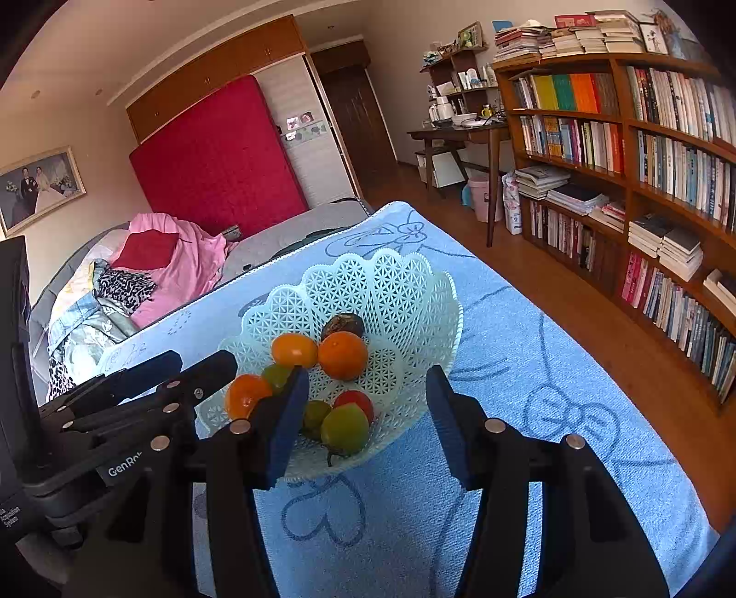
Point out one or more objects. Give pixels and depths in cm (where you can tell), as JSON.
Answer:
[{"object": "pale green lattice basket", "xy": [414, 295], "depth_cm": 23.4}, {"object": "wooden floor", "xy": [621, 350]}, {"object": "green fruit", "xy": [345, 429], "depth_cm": 14.7}]

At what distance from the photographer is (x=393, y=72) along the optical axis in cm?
293.0

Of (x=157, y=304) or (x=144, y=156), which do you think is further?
(x=144, y=156)

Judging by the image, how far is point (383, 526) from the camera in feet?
0.410

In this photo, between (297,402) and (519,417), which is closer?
(297,402)

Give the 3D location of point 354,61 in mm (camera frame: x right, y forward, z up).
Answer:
(-169, 3435, 3982)

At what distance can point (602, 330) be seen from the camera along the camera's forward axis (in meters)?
0.878

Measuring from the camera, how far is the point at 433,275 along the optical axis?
0.209 metres

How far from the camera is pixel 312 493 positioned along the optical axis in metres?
0.157

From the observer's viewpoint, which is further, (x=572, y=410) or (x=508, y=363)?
(x=508, y=363)

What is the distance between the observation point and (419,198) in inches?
111.07

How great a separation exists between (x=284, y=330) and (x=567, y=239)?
62.20 inches

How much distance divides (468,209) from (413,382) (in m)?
2.371

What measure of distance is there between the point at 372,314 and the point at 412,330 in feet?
0.172

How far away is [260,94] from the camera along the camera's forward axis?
218.9 cm

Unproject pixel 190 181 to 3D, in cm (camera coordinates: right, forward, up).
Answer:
(-191.5, 248.2, 132.8)

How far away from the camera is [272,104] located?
8.103 ft

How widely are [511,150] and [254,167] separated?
2402 mm
